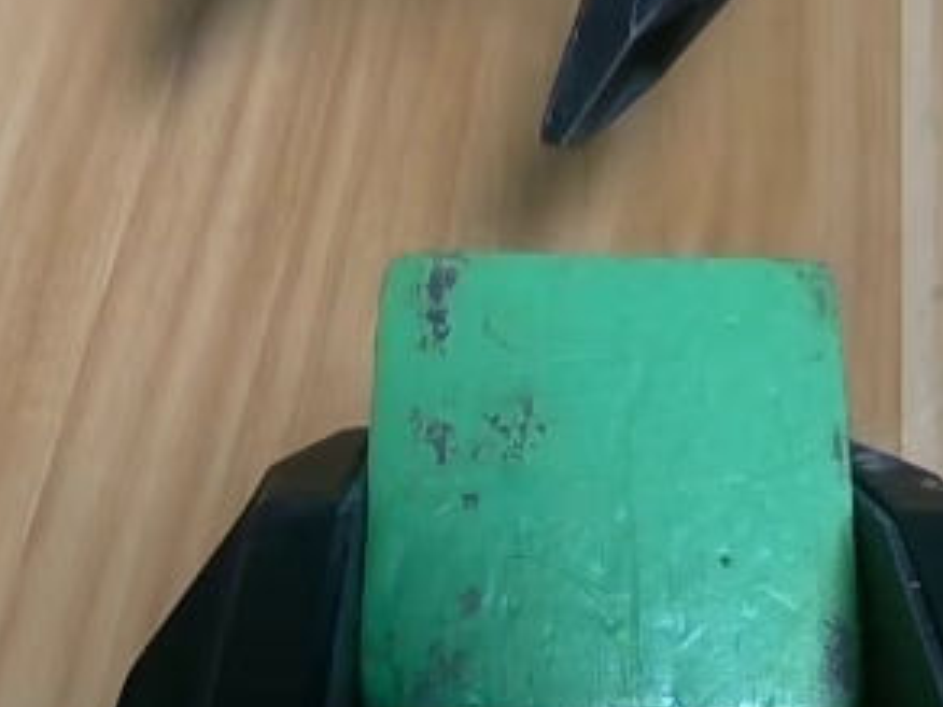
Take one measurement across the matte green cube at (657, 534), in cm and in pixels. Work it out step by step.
Physical size: about 3.8 cm
Opposite edges: (366, 534), (854, 534)
Size in the image = 854 - 366 = 488 px
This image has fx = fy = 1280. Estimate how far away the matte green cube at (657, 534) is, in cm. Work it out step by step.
Distance from the camera = focal length * physical size / size in the image = 1280 * 3.8 / 488 = 10.0 cm
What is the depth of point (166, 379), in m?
0.223
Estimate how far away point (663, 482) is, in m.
0.101
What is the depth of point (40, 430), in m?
0.219
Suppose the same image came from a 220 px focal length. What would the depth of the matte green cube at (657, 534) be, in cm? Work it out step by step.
Distance from the camera = focal length * physical size / size in the image = 220 * 3.8 / 488 = 1.7 cm
